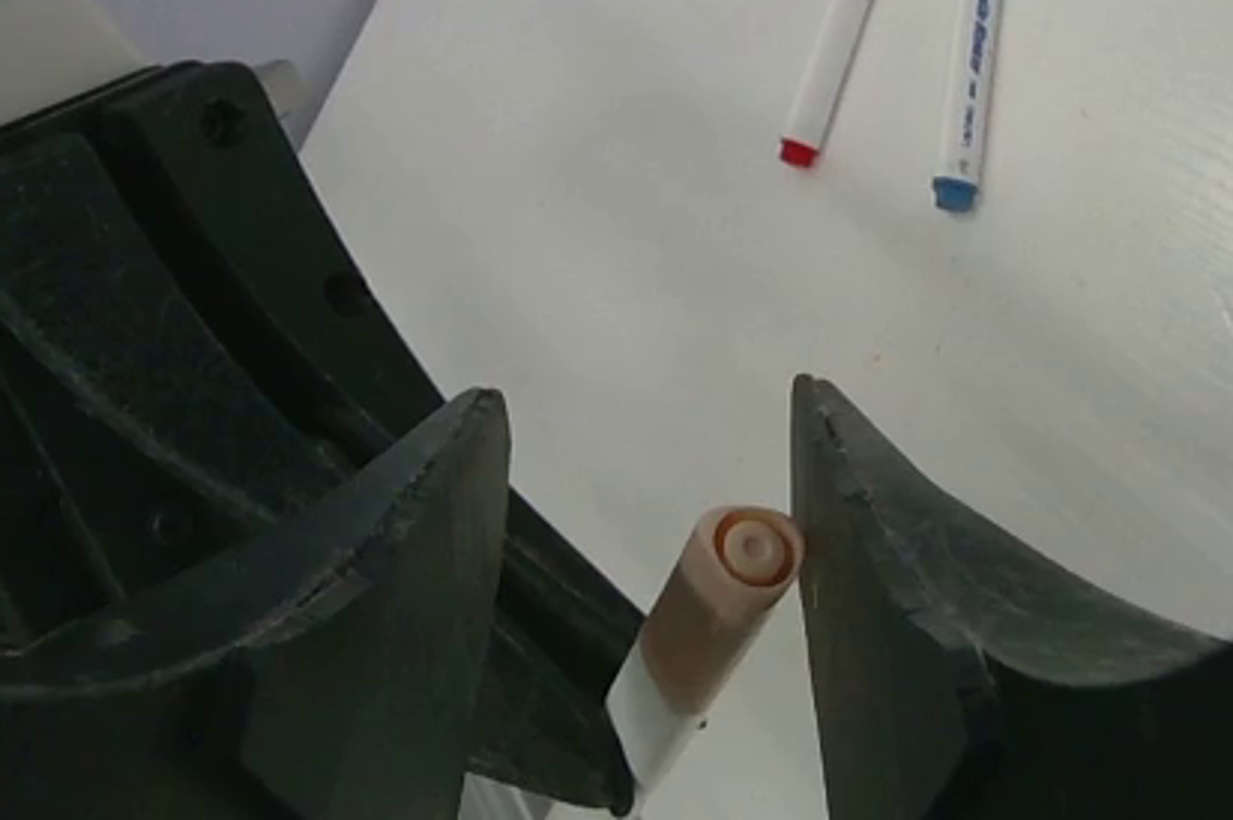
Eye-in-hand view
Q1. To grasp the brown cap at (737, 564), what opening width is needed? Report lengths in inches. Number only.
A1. 0.4

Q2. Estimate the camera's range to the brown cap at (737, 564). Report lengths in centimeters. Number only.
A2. 12.6

